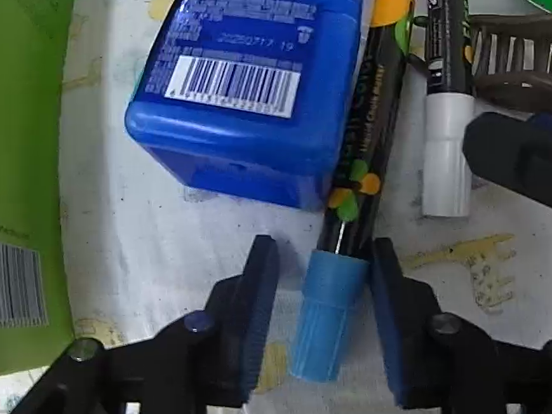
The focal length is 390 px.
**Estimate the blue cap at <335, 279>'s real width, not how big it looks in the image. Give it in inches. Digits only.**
0.6

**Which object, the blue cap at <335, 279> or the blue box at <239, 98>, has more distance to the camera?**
blue cap

